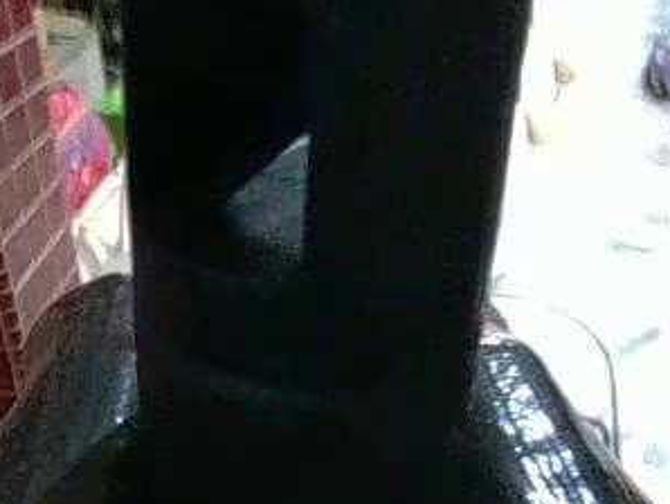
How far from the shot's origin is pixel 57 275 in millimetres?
919

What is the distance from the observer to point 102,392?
6.4 centimetres

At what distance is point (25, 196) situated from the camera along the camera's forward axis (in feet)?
2.794

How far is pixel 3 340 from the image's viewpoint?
803 millimetres

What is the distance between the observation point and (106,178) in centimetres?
120.0

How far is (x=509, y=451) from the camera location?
0.218ft

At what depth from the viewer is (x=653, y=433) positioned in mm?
1323
